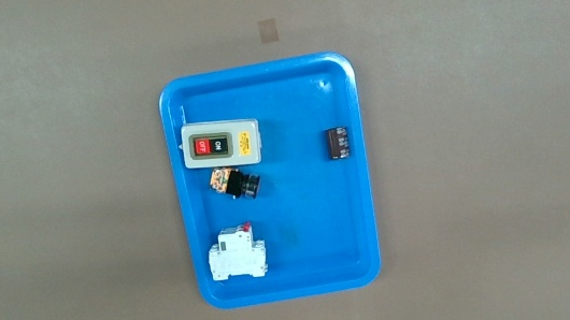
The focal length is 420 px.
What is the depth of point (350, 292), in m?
0.64
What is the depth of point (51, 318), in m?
0.65
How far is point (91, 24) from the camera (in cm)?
56.4
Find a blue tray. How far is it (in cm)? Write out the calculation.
Position in the image: (311, 213)
Endpoints: (252, 64), (293, 297)
Size in pixels = sqrt((293 - 252)^2 + (297 - 64)^2) = 237 px
Physical size ≈ 33.4 cm
Depth = focal length * physical size / size in pixels = 420 * 33.4 / 237 = 59.2 cm
